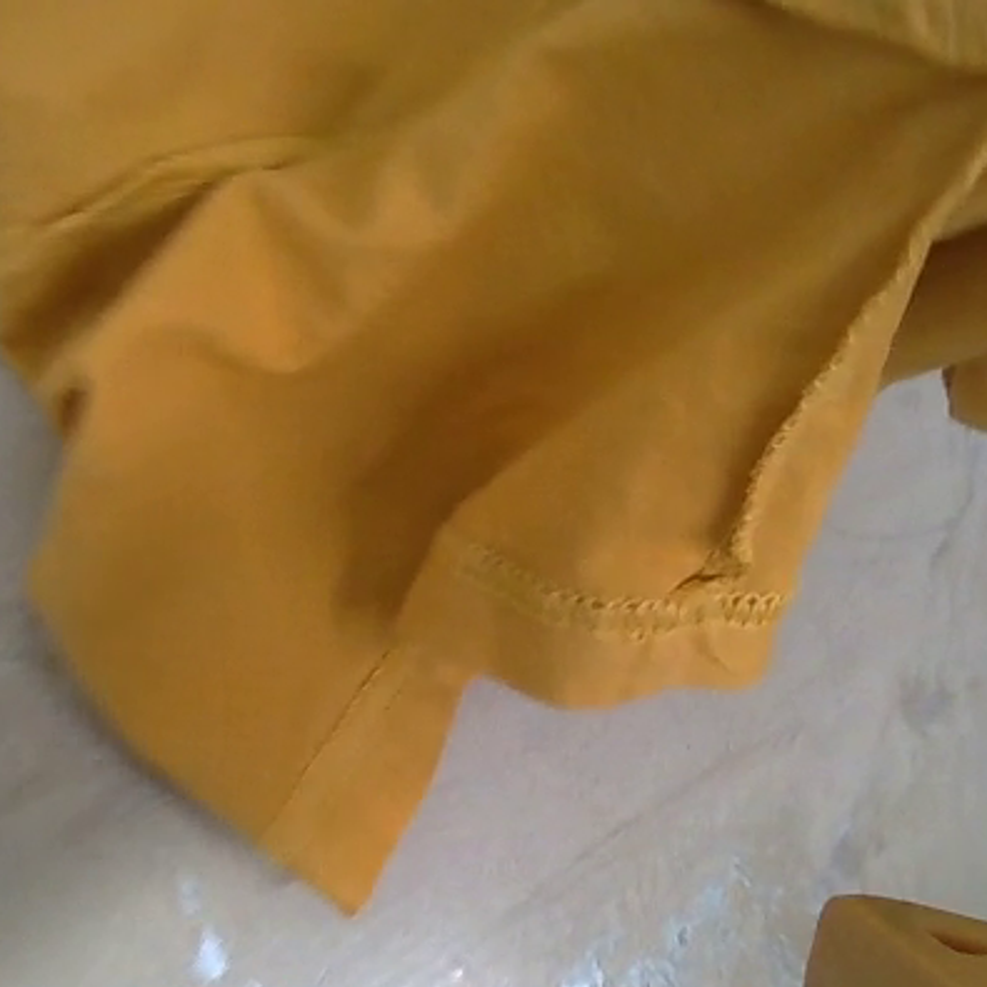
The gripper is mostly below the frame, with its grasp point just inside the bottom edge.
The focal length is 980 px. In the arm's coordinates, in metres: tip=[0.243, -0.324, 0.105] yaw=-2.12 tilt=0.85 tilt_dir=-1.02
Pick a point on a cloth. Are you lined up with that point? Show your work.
Cloth: at (458, 338)
Going straight down, the gripper lands at: (148, 914)
Gap right in the picture ~ 0.033 m
Gap up in the picture ~ 0.095 m
Picture right, in the arm's axes = (cos(yaw), sin(yaw)) = (cos(-2.12), sin(-2.12)) = (-0.522, -0.853)
Picture up, in the arm's axes = (-sin(yaw), cos(yaw)) = (0.853, -0.522)
Move = gap right * picture right + gap up * picture up = 0.033 * (-0.522, -0.853) + 0.095 * (0.853, -0.522) = (0.064, -0.078) m
Goal = tip + move = (0.243, -0.324) + (0.064, -0.078) = (0.307, -0.402) m
Distance to move = sqrt(0.064**2 + (-0.078)**2) = 0.101 m
Lined up (within 0.02 m)? 0.101 >= 0.02, so no
